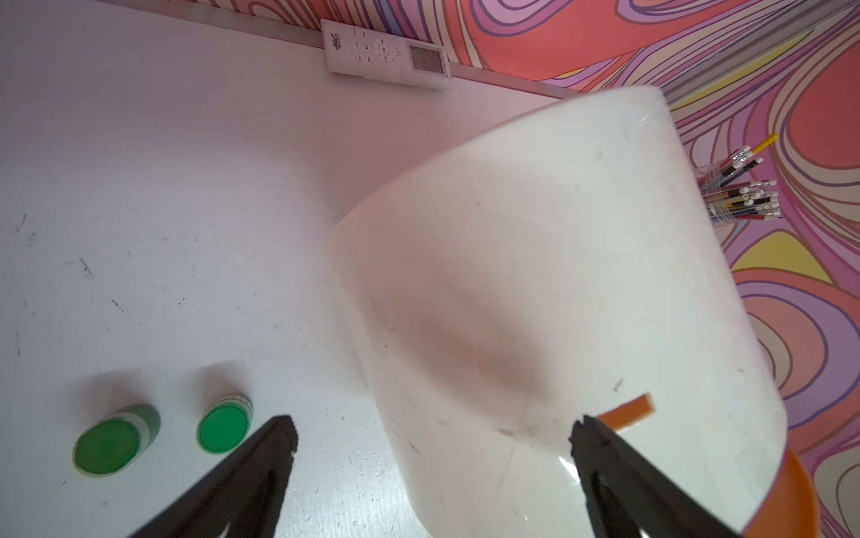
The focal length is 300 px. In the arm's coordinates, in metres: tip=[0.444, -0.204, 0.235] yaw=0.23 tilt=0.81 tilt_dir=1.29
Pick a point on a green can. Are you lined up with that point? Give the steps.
Green can: at (118, 440)
Going straight down, the gripper lands at: (327, 367)
Gap right in the image ≈ -0.133 m
Gap up in the image ≈ -0.033 m
Image right, in the arm's axes = (cos(yaw), sin(yaw)) = (cos(0.23), sin(0.23)) = (0.974, 0.228)
Image up, in the arm's axes = (-sin(yaw), cos(yaw)) = (-0.228, 0.974)
Move = gap right × image right + gap up × image up = -0.133 × (0.974, 0.228) + (-0.033) × (-0.228, 0.974) = (-0.122, -0.062) m
Goal = tip + move = (0.444, -0.204) + (-0.122, -0.062) = (0.322, -0.266) m
Distance to move = √((-0.122)² + (-0.062)²) = 0.137 m
Lined up (within 0.02 m)? 0.137 ≥ 0.02, so no
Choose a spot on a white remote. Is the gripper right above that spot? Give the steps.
White remote: at (365, 53)
Going straight down, the gripper lands at: (327, 367)
Gap right in the image ≈ 0.015 m
Gap up in the image ≈ 0.316 m
Image right, in the arm's axes = (cos(yaw), sin(yaw)) = (cos(0.23), sin(0.23)) = (0.974, 0.228)
Image up, in the arm's axes = (-sin(yaw), cos(yaw)) = (-0.228, 0.974)
Move = gap right × image right + gap up × image up = 0.015 × (0.974, 0.228) + 0.316 × (-0.228, 0.974) = (-0.057, 0.311) m
Goal = tip + move = (0.444, -0.204) + (-0.057, 0.311) = (0.387, 0.107) m
Distance to move = √((-0.057)² + 0.311²) = 0.316 m
Lined up (within 0.02 m)? 0.316 ≥ 0.02, so no
